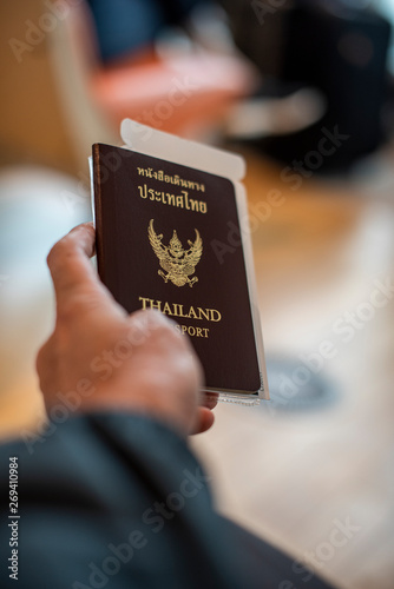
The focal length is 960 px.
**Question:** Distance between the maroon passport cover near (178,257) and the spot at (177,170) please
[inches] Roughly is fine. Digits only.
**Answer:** 2

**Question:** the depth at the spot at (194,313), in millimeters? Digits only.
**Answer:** 492

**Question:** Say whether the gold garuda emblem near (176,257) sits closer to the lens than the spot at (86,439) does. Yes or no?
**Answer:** no

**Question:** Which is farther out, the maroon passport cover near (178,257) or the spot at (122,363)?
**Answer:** maroon passport cover near (178,257)

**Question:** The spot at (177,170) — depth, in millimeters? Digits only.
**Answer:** 518

